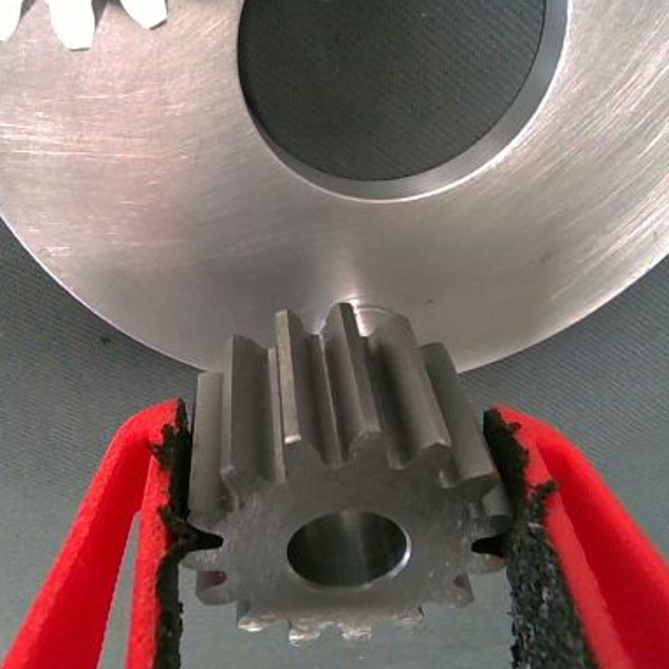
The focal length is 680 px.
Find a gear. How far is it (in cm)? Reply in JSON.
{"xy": [347, 484], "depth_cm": 7.9}
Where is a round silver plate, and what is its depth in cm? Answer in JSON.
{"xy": [121, 153], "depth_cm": 10.7}
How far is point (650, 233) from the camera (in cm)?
12.6
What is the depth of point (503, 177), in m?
0.117
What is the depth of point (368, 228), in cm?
12.0
